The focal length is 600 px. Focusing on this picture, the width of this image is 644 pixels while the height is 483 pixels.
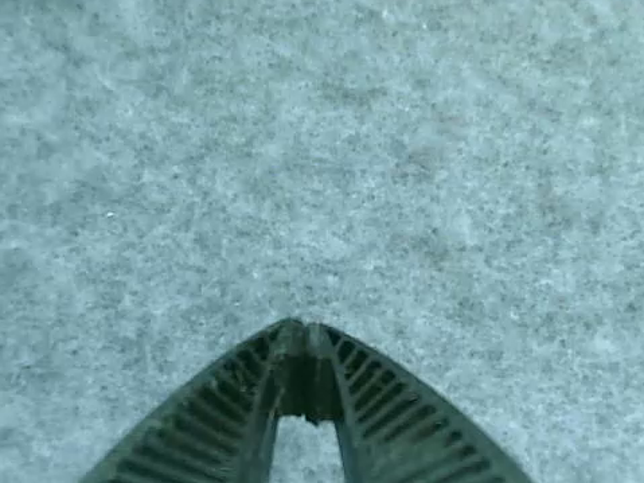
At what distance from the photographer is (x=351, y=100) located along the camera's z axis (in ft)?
0.500

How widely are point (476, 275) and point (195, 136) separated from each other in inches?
3.02

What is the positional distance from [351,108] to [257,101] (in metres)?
0.024

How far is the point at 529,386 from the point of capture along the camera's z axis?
14.1 centimetres

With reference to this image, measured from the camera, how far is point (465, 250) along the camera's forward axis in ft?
0.481

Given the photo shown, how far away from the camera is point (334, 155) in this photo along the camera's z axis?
5.91 inches

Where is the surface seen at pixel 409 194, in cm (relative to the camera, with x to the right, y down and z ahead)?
(2.2, -1.2, 14.9)

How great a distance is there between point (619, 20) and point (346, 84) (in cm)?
7.7

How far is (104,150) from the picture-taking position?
0.491 ft

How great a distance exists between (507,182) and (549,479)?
70mm

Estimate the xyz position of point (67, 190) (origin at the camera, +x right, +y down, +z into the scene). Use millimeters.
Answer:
(-60, -12, 148)

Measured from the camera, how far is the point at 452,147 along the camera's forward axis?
0.151 metres

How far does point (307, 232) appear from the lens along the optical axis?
0.147 m

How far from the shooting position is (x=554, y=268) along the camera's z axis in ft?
0.479

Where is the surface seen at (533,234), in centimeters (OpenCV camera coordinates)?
(5.2, -0.2, 14.7)

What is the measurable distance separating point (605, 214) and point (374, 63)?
0.070 meters

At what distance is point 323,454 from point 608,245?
0.085 m

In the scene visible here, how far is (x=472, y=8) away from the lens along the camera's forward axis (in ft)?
0.515
